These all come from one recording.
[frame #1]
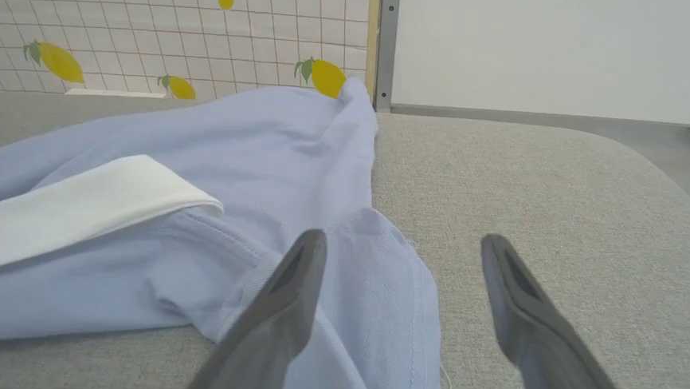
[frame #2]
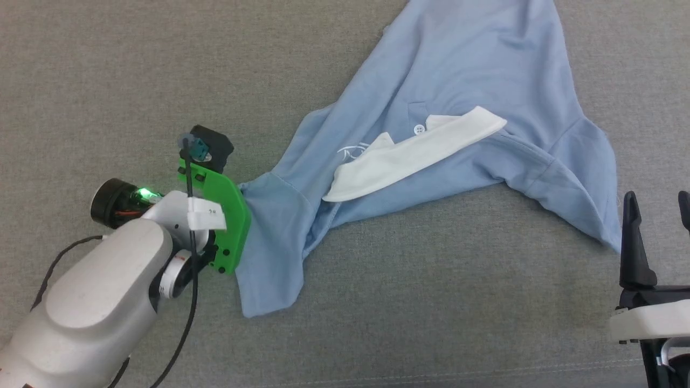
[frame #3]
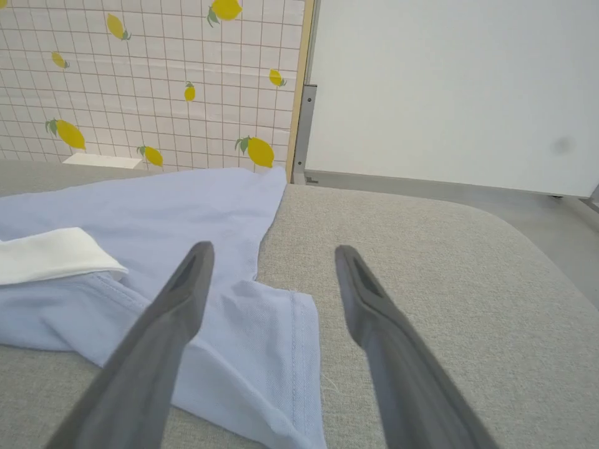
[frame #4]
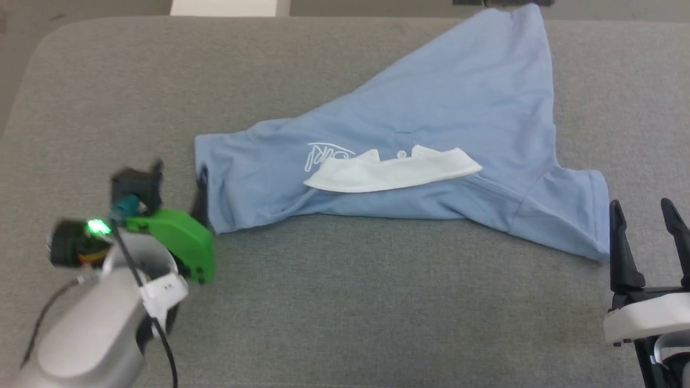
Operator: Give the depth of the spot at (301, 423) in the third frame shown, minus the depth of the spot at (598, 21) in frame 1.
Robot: -78.1 centimeters
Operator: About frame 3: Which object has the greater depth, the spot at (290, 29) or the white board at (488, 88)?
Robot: the white board at (488, 88)
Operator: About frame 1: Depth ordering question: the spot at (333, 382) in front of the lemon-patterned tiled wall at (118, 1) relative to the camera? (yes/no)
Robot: yes
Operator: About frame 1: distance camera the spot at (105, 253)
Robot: about 21.1 centimeters
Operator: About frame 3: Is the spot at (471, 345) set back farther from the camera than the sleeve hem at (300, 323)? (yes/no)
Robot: yes
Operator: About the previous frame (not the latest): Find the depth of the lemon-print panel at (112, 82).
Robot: about 79.1 centimeters
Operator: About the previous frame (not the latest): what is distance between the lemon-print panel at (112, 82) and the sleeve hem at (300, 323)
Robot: about 89.8 centimeters
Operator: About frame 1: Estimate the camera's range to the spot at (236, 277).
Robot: about 20.4 centimeters
